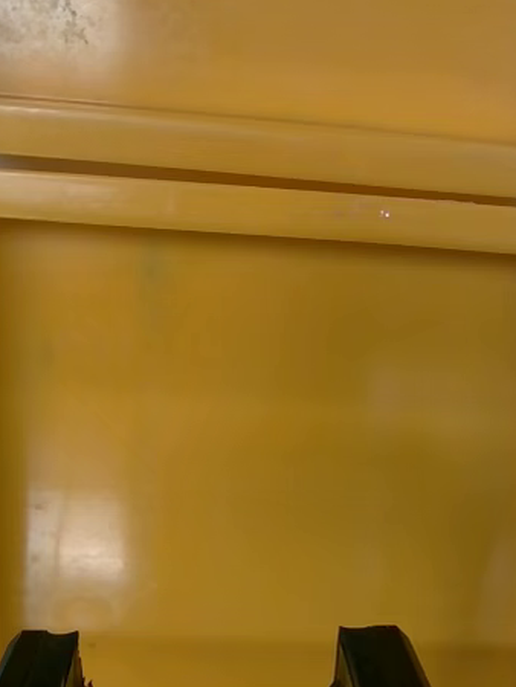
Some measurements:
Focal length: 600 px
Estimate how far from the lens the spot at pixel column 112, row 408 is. About 277 millimeters
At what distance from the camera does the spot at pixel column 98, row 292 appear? About 260 millimeters
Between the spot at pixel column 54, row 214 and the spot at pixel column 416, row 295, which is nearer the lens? The spot at pixel column 54, row 214
